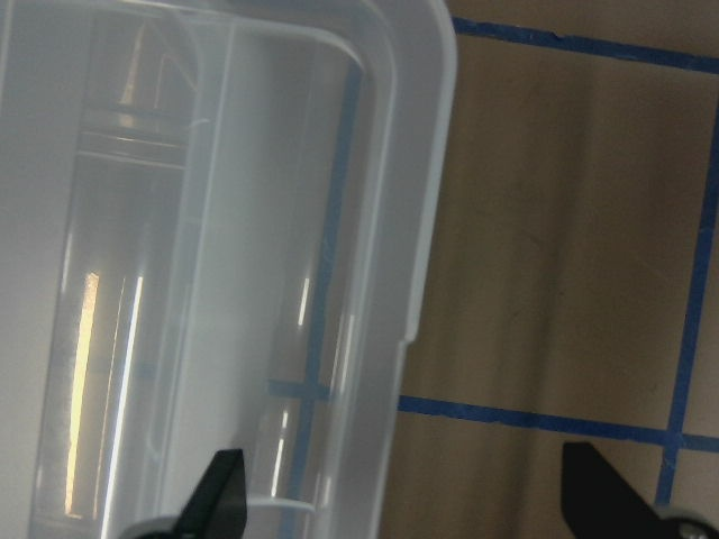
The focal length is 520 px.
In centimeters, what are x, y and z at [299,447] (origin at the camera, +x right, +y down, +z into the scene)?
(-4.0, 11.3, 33.2)

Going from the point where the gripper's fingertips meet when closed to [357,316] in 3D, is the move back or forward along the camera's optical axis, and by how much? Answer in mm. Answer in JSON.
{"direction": "forward", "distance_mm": 169}

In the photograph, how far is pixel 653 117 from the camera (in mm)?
330

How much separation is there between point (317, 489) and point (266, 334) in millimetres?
105

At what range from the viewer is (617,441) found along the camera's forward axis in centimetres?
33.7

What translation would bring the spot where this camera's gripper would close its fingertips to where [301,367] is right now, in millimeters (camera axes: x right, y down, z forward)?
(-50, 4, 169)

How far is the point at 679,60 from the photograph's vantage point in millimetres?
329

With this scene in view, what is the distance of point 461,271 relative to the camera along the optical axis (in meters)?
0.331

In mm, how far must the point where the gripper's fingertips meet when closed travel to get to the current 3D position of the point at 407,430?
180

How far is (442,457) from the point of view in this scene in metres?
0.335

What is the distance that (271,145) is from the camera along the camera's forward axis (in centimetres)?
32.4

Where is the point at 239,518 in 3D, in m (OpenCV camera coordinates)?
(-0.032, 0.066, 0.139)

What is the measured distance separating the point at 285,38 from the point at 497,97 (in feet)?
0.446

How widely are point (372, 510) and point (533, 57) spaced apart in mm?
304

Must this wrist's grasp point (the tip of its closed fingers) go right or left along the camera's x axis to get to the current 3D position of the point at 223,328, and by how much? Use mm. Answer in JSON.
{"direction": "left", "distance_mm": 98}

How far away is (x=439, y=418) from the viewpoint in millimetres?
334

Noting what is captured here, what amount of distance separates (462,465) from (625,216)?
190 mm

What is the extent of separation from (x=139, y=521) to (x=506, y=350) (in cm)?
25.3

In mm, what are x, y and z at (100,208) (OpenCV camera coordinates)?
(-161, -38, 322)

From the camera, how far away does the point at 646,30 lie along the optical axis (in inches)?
12.89

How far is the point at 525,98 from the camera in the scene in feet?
1.075

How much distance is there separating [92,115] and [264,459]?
0.239m
